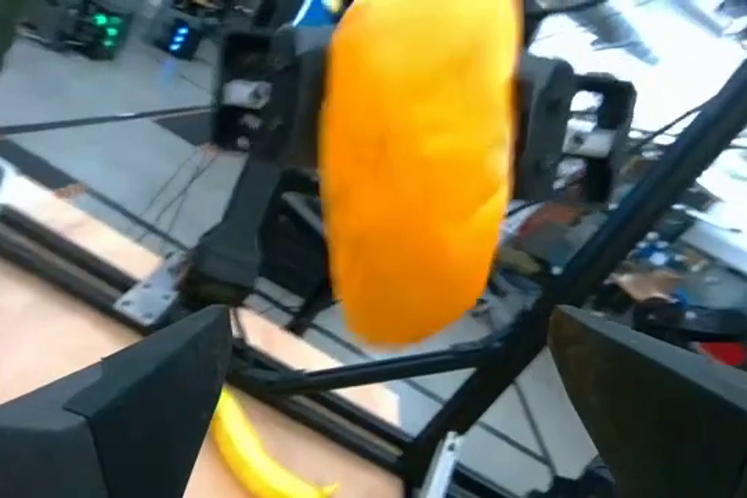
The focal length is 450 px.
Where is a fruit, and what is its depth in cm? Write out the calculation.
Pixel: (423, 165)
Edges: (319, 165), (512, 177)
Size in the image = sqrt((512 - 319)^2 + (177 - 165)^2) = 193 px
Actual size: about 5.3 cm
Distance from the camera = focal length * actual size / size in the image = 450 * 5.3 / 193 = 12.4 cm
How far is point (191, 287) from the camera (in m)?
0.55
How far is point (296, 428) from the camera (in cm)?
57.6
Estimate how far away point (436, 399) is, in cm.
248.6
